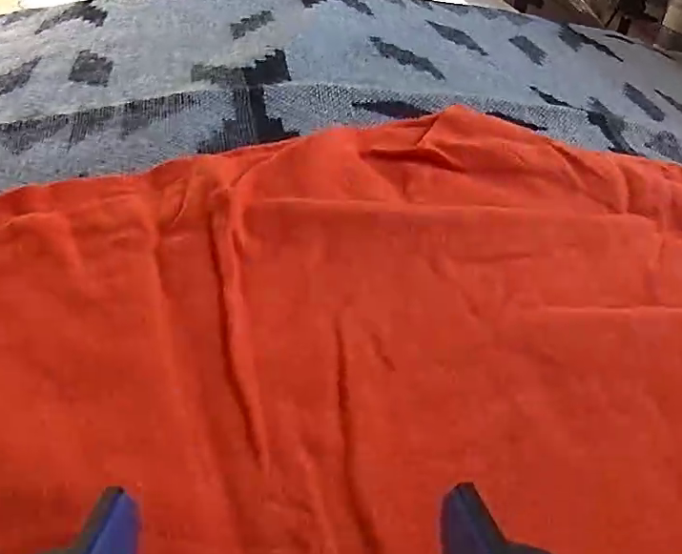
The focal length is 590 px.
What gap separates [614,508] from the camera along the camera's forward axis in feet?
0.476

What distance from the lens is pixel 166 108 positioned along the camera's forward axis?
0.280m

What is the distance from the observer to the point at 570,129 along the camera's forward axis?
13.21 inches

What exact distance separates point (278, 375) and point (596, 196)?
0.586 feet

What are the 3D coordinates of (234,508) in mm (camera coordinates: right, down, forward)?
(-26, 57, 135)

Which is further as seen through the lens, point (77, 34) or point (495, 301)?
point (77, 34)

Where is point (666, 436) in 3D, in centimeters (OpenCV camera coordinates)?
(10.6, 4.8, 16.4)

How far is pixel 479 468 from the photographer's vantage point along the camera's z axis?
15.1cm

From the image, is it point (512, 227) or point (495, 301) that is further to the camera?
point (512, 227)

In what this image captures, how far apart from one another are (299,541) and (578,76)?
1.377ft

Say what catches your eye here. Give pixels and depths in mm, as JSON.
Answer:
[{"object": "grey blanket", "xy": [124, 104], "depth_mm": 285}, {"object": "orange pants", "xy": [295, 391], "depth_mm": 163}]

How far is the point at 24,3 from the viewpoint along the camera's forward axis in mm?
587

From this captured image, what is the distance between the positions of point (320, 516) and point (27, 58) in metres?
0.377

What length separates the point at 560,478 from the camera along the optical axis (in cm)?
15.1

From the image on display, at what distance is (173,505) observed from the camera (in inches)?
5.23

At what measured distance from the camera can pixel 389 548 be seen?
0.132m

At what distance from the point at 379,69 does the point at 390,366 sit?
24.7 centimetres

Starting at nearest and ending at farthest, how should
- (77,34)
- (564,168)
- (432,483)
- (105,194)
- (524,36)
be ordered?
(432,483) → (105,194) → (564,168) → (77,34) → (524,36)
